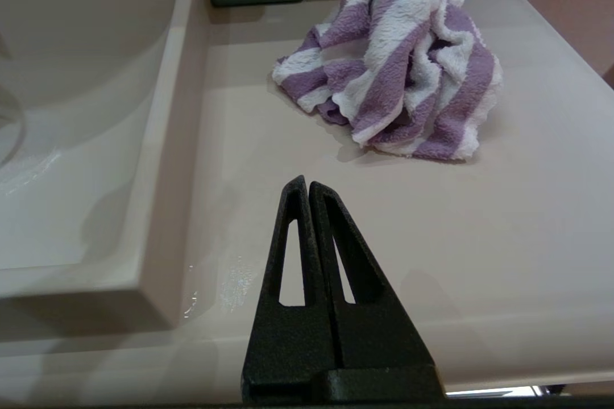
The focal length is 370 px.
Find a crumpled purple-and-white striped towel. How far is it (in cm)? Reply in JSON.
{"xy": [402, 74], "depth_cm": 23.8}
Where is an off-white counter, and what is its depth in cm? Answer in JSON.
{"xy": [516, 216], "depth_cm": 23.7}
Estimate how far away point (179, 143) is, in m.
0.264
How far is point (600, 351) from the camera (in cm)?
19.0
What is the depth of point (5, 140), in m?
0.397
